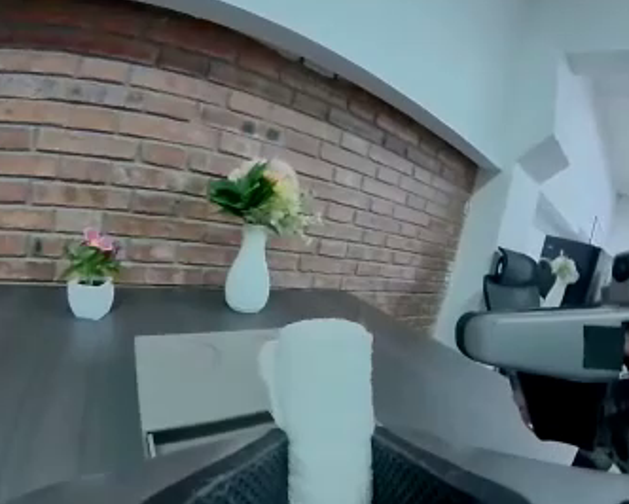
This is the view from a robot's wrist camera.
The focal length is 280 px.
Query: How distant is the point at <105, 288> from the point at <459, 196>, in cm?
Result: ~141.3 cm
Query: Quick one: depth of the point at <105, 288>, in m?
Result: Somewhere near 0.457 m.
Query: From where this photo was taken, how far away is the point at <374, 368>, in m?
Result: The depth is 0.480 m.
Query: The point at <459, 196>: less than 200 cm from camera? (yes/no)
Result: Yes.
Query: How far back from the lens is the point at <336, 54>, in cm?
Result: Roughly 68.0 cm from the viewpoint.
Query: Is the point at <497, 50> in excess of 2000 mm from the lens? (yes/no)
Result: No.
